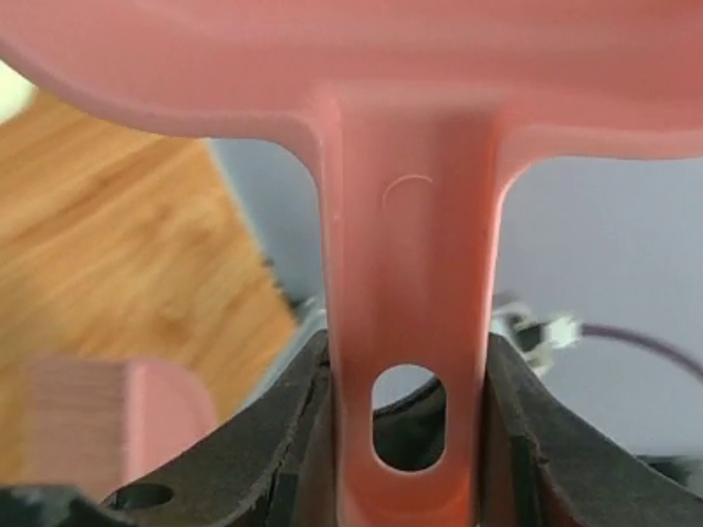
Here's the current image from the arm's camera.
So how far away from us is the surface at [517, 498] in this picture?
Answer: Around 8.5 cm.
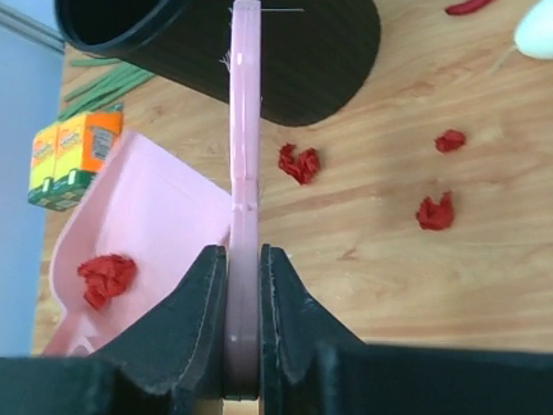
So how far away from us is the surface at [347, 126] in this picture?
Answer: Around 60.4 cm.
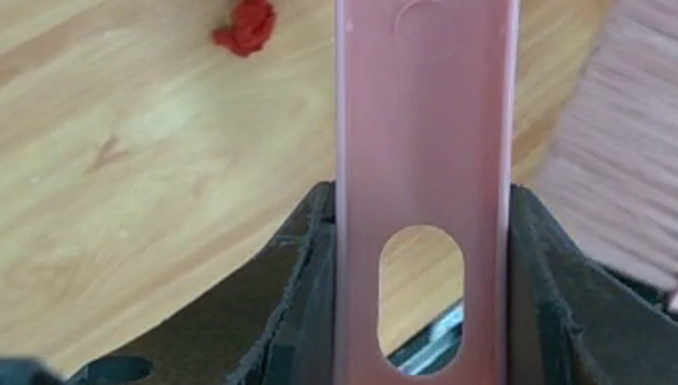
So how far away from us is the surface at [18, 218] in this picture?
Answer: Around 45.8 cm.
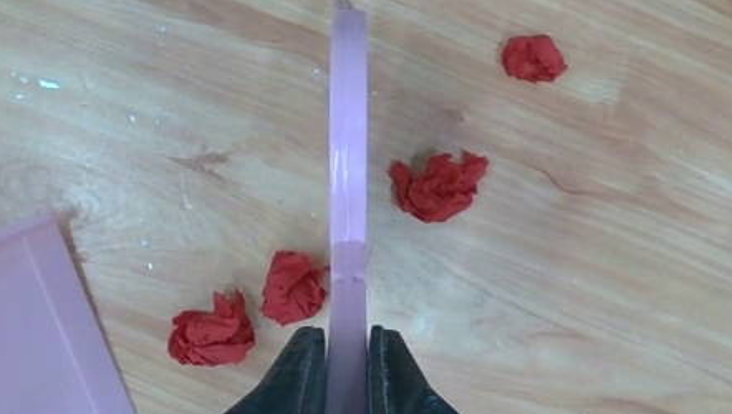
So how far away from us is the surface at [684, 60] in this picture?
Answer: Around 32.9 cm.
